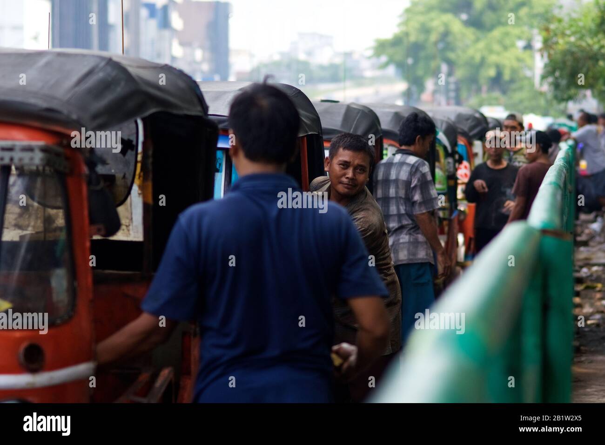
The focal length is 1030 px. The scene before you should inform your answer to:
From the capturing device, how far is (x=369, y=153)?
203 inches

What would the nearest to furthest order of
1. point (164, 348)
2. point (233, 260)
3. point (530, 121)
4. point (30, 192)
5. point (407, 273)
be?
point (233, 260) → point (30, 192) → point (164, 348) → point (407, 273) → point (530, 121)

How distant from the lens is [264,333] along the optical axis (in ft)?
8.95

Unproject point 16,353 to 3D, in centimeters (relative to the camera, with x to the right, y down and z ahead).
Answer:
(-88, 40, 316)

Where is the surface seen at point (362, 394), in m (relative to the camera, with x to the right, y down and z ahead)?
(0.30, 0.87, 5.19)

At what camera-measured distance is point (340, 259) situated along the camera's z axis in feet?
9.27

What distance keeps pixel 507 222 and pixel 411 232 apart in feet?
9.70

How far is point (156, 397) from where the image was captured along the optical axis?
3.81 m

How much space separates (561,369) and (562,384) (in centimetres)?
6

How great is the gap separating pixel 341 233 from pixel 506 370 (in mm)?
732

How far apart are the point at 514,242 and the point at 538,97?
258 ft

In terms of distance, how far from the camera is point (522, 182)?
8109mm

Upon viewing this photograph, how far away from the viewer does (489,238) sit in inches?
389

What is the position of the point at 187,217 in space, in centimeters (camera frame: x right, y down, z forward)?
(-30, -1, 269)

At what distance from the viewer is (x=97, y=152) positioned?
4.28 metres

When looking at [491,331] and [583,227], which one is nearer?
[491,331]

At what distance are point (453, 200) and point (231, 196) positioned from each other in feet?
31.8

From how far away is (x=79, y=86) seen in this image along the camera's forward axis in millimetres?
3422

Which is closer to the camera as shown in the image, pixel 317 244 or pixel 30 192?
pixel 317 244

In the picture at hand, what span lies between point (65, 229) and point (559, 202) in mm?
1848

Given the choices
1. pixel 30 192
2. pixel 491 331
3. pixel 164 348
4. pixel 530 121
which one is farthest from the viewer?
pixel 530 121

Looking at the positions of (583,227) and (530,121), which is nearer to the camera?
(583,227)

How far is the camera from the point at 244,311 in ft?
8.89
